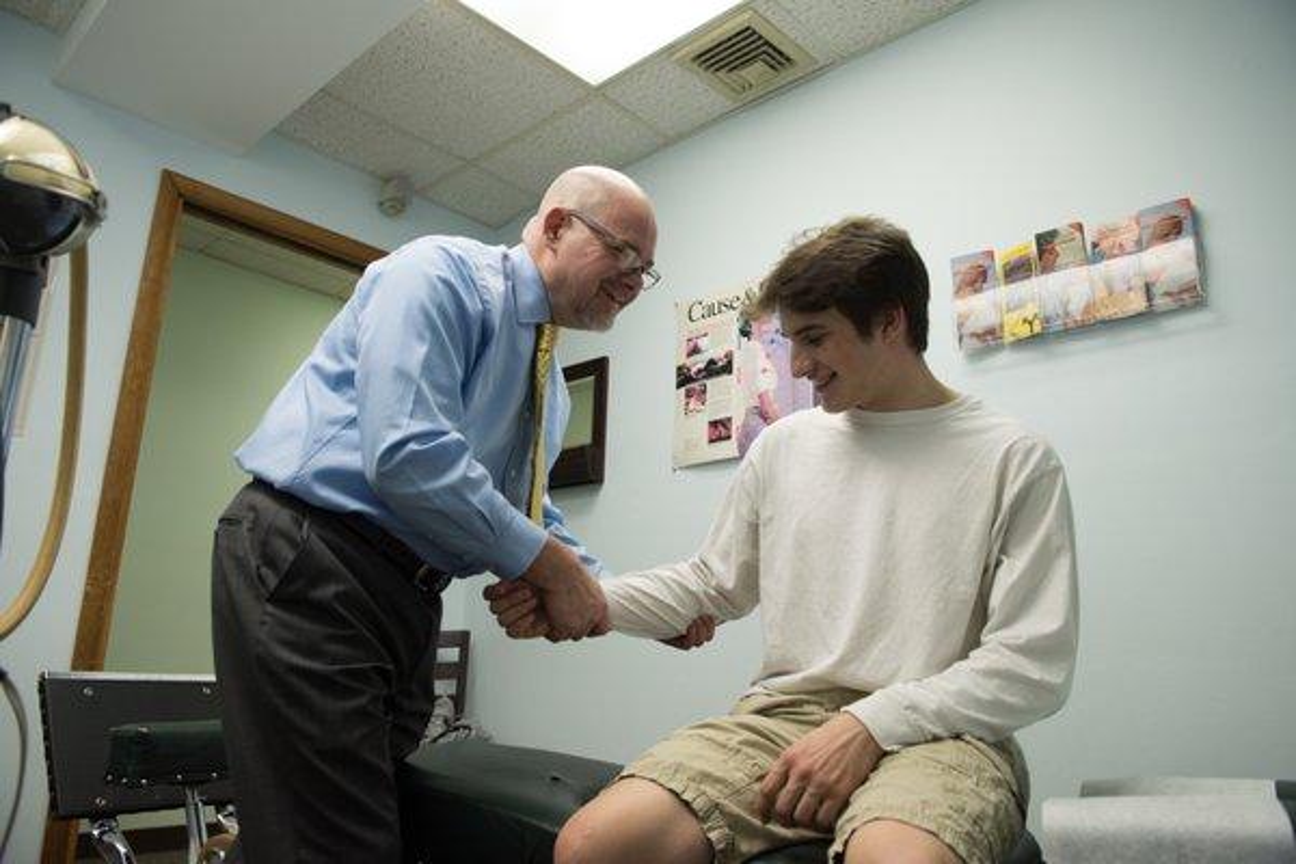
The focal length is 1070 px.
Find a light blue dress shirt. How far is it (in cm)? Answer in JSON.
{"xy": [426, 407], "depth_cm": 128.7}
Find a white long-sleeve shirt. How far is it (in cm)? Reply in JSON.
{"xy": [893, 569], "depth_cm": 131.3}
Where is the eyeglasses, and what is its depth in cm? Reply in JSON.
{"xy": [621, 251], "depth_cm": 160.0}
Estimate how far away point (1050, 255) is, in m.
1.989
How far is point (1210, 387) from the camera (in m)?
1.768
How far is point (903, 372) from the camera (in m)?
1.433
